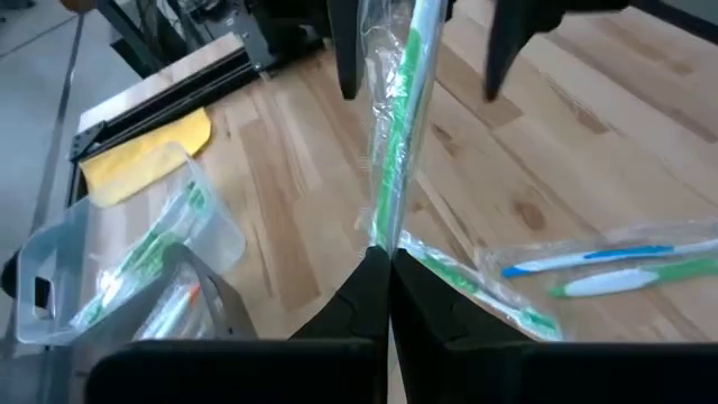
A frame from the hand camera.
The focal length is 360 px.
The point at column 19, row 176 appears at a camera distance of 250.4 cm.
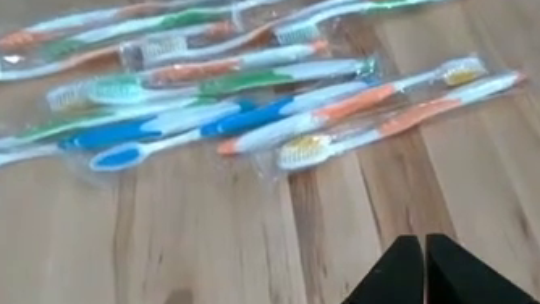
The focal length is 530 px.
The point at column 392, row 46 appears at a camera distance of 37.6 cm.
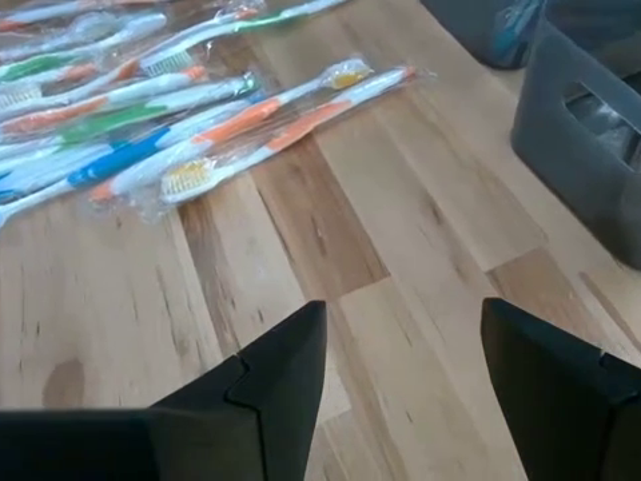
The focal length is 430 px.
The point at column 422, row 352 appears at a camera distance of 19.5 cm.
